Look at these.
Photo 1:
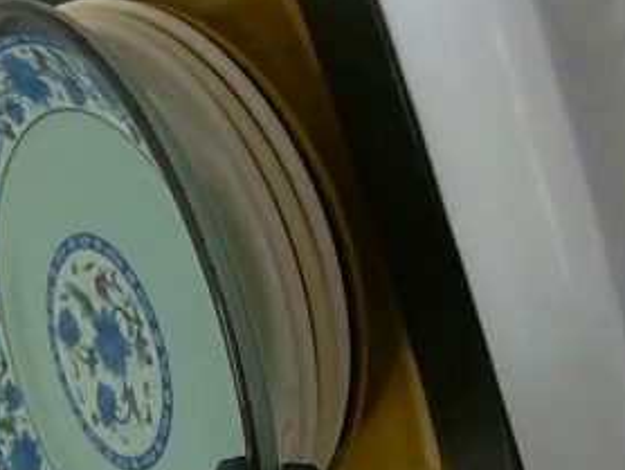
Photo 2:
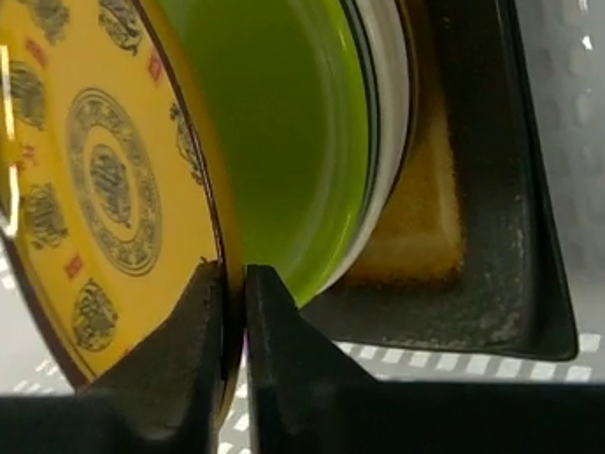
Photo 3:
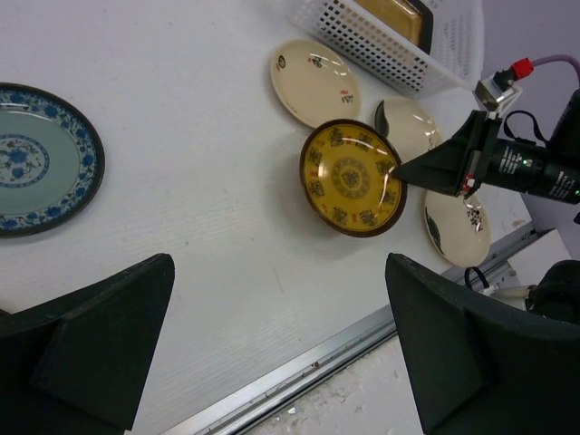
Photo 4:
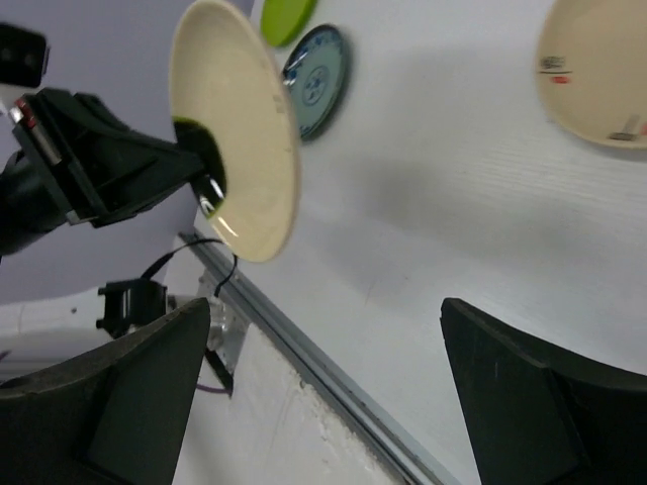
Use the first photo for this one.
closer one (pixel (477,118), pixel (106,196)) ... pixel (477,118)
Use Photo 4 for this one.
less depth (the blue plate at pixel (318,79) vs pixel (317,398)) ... pixel (317,398)
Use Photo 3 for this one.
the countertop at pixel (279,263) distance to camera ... 42.1cm
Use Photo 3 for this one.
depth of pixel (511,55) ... 68.4cm
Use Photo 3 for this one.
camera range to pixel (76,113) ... 35.0cm
